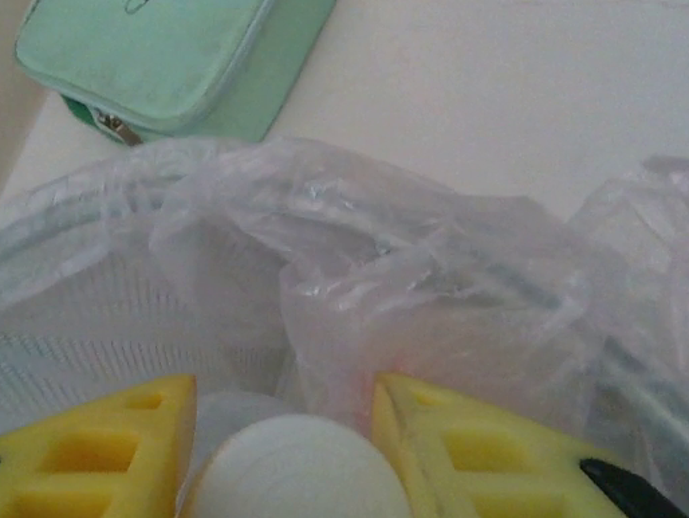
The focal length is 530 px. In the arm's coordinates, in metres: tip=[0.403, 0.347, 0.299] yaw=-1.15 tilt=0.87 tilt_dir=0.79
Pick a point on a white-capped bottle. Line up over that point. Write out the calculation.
White-capped bottle: at (303, 487)
Going straight down, the gripper lands at: (456, 393)
Offset right in the image: about 0.012 m, after correcting for the viewing angle (in raw pixels, the point is left of the landing spot)
Offset up in the image: about -0.010 m
Image right, in the arm's axes = (cos(yaw), sin(yaw)) = (cos(-1.15), sin(-1.15)) = (0.408, -0.913)
Image up, in the arm's axes = (-sin(yaw), cos(yaw)) = (0.913, 0.408)
Move = offset right * image right + offset up * image up = 0.012 * (0.408, -0.913) + (-0.010) * (0.913, 0.408) = (-0.004, -0.015) m
Goal = tip + move = (0.403, 0.347) + (-0.004, -0.015) = (0.399, 0.332) m
Distance to move = sqrt((-0.004)^2 + (-0.015)^2) = 0.016 m
Lined up before the move (within 0.02 m)? 0.016 < 0.02, so yes
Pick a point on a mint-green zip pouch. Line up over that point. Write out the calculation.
Mint-green zip pouch: at (189, 11)
Going straight down, the gripper lands at: (456, 393)
Offset right in the image: about -0.162 m
Offset up in the image: about 0.281 m
Image right, in the arm's axes = (cos(yaw), sin(yaw)) = (cos(-1.15), sin(-1.15)) = (0.408, -0.913)
Image up, in the arm's axes = (-sin(yaw), cos(yaw)) = (0.913, 0.408)
Move = offset right * image right + offset up * image up = -0.162 * (0.408, -0.913) + 0.281 * (0.913, 0.408) = (0.190, 0.263) m
Goal = tip + move = (0.403, 0.347) + (0.190, 0.263) = (0.593, 0.610) m
Distance to move = sqrt(0.190^2 + 0.263^2) = 0.324 m
Lined up before the move (within 0.02 m)? 0.324 >= 0.02, so no
